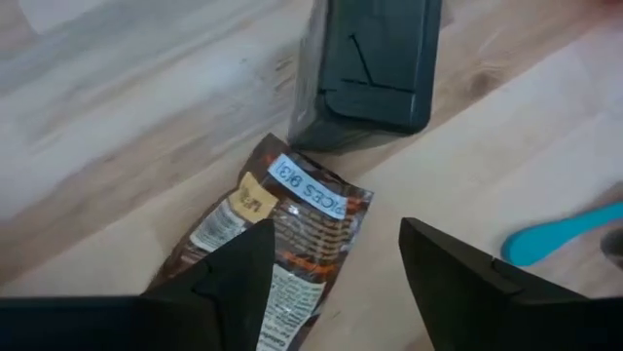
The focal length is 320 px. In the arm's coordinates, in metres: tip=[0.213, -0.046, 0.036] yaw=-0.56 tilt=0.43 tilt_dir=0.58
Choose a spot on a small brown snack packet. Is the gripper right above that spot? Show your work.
Small brown snack packet: at (310, 226)
Spot straight below the gripper: (329, 227)
Offset right in the picture ≈ -0.008 m
Offset up in the picture ≈ 0.001 m
Picture right, in the arm's axes = (cos(yaw), sin(yaw)) = (cos(-0.56), sin(-0.56)) = (0.847, -0.531)
Picture up, in the arm's axes = (-sin(yaw), cos(yaw)) = (0.531, 0.847)
Move = offset right × picture right + offset up × picture up = -0.008 × (0.847, -0.531) + 0.001 × (0.531, 0.847) = (-0.006, 0.005) m
New position = tip + move = (0.213, -0.046) + (-0.006, 0.005) = (0.207, -0.041) m
Length of the move = √((-0.006)² + 0.005²) = 0.008 m
Lined up (within 0.02 m)? 0.008 < 0.02, so yes
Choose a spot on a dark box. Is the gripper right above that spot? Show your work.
Dark box: at (365, 63)
Spot straight below the gripper: (329, 227)
Offset right in the picture ≈ -0.004 m
Offset up in the picture ≈ 0.045 m
Picture right, in the arm's axes = (cos(yaw), sin(yaw)) = (cos(-0.56), sin(-0.56)) = (0.847, -0.531)
Picture up, in the arm's axes = (-sin(yaw), cos(yaw)) = (0.531, 0.847)
Move = offset right × picture right + offset up × picture up = -0.004 × (0.847, -0.531) + 0.045 × (0.531, 0.847) = (0.021, 0.040) m
New position = tip + move = (0.213, -0.046) + (0.021, 0.040) = (0.234, -0.006) m
Length of the move = √(0.021² + 0.040²) = 0.045 m
Lined up (within 0.02 m)? 0.045 ≥ 0.02, so no
